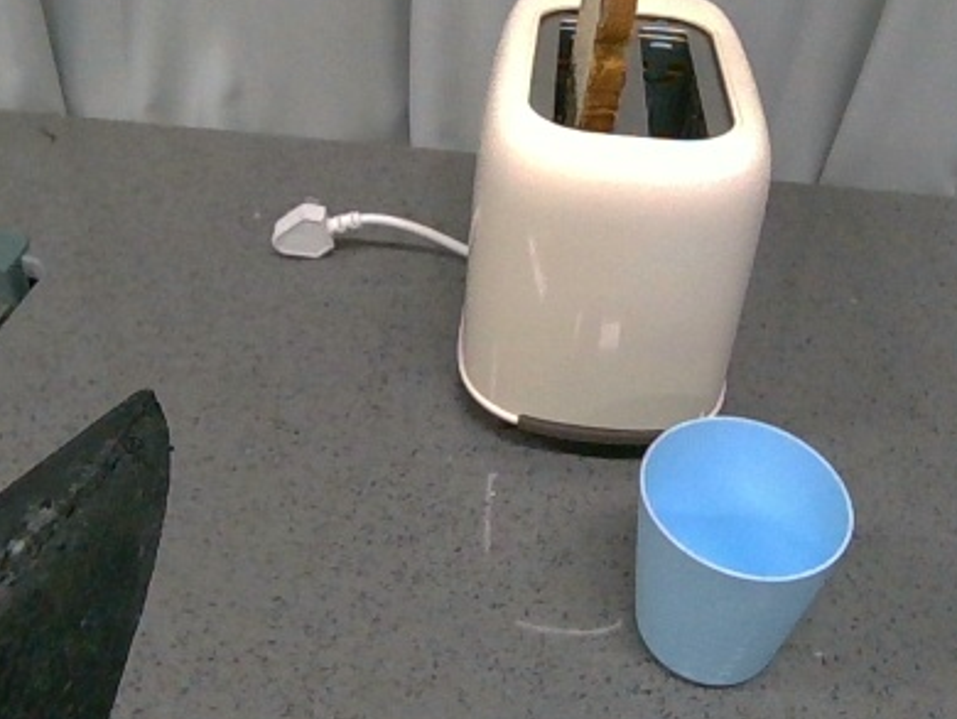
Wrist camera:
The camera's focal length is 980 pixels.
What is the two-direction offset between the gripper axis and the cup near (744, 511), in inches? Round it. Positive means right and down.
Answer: (4, 9)
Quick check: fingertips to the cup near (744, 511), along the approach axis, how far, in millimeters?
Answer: 223
